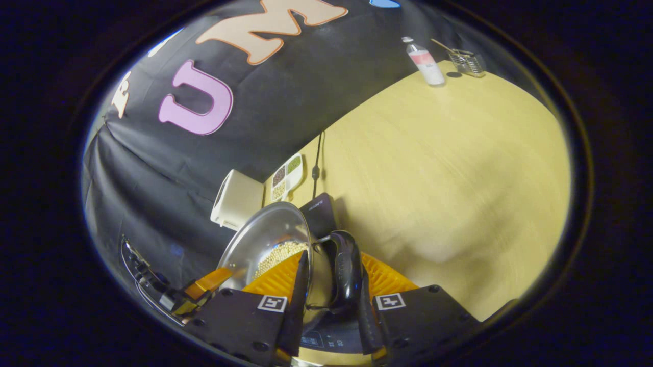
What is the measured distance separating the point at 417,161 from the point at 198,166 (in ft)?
2.479

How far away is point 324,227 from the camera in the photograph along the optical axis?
0.874ft

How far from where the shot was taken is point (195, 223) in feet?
1.748

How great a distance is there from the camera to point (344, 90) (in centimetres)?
43.6

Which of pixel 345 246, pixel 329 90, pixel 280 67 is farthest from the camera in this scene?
pixel 329 90

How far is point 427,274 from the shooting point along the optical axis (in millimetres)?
163

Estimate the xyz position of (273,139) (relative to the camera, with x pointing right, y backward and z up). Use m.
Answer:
(-0.188, -0.533, 0.191)

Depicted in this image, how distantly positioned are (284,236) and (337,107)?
1.537ft

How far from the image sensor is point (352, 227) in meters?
0.293

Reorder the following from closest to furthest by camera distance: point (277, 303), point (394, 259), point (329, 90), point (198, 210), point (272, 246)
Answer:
point (277, 303)
point (394, 259)
point (272, 246)
point (329, 90)
point (198, 210)

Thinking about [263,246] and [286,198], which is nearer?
[263,246]

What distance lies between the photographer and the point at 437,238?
0.179 metres

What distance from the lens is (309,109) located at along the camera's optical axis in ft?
1.537

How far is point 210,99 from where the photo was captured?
1.121 feet

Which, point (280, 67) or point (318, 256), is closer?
point (318, 256)

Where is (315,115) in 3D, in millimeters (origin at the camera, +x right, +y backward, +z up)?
(-39, -491, 270)

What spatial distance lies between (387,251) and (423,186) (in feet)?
0.430

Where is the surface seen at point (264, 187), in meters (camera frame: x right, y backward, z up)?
(-0.267, -0.656, -0.002)

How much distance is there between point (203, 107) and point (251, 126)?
0.660 ft

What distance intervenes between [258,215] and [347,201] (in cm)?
17.5

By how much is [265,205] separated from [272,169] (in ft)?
0.567

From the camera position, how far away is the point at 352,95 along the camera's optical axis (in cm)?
45.3
